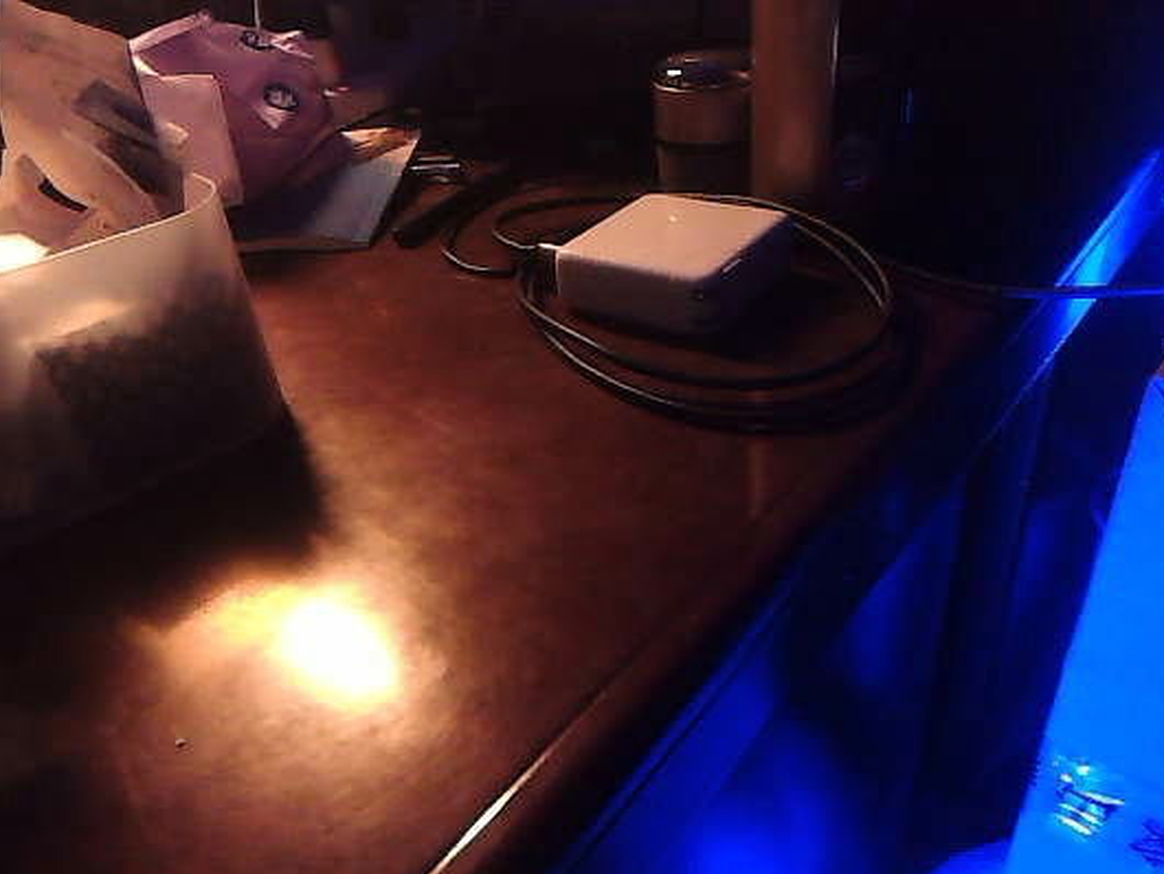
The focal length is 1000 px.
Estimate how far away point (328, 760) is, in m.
0.245
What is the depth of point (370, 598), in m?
0.293
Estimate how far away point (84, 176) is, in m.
0.366
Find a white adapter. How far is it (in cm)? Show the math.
Location: (673, 264)
Endpoints: (559, 248), (776, 278)
Span in the image = √((776 − 559)² + (278 − 248)²) = 219 px
Physical span ≈ 9.4 cm
Distance = focal length × physical span ÷ span in the image = 1000 × 9.4 ÷ 219 = 42.9 cm
